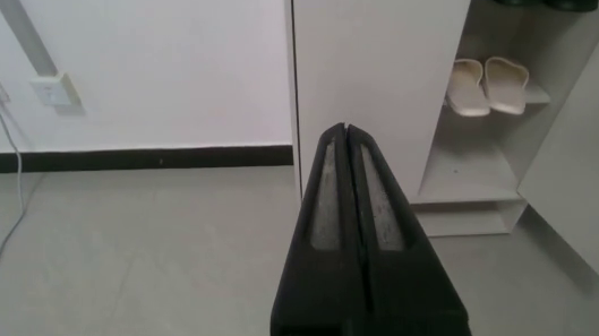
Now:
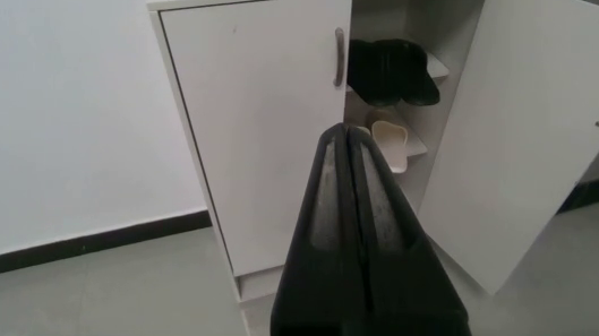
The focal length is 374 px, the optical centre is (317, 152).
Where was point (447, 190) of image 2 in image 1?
[574, 145]
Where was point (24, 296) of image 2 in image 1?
[102, 194]
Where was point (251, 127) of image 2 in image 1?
[362, 1]
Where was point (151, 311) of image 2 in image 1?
[212, 232]
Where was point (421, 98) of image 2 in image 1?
[571, 1]
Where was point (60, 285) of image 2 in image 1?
[134, 191]
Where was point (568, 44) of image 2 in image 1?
out of view
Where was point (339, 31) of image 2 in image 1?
out of view
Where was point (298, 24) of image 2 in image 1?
out of view
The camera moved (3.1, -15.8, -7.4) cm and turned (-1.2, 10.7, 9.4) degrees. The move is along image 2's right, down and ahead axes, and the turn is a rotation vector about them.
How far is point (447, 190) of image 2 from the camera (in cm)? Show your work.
Match in image 1: (574, 145)
Lens distortion: small
With the camera's turn undone = (574, 145) rotated by (1.2, -10.7, -9.4) degrees = (478, 106)
Parallax in y = 106 - 190 = -84 px
Pixels from centre = 106 - 152 = -46 px
Depth = (focal length * move down - pixels from centre * move ahead) / parallax = (374 * (-15.8) - (-46) * (-7.4)) / (-84) = (-5909.2 - 340.4) / (-84) = -6249.6 / (-84) = 74.4 cm
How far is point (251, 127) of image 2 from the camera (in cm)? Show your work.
Match in image 1: (362, 1)
Lens distortion: small
With the camera's turn undone = (362, 1) rotated by (1.2, -10.7, -9.4) degrees = (266, -8)
Parallax in y = -8 - 127 = -135 px
Pixels from centre = -8 - 152 = -160 px
Depth = (focal length * move down - pixels from centre * move ahead) / parallax = (374 * (-15.8) - (-160) * (-7.4)) / (-135) = (-5909.2 - 1184) / (-135) = -7093.2 / (-135) = 52.5 cm
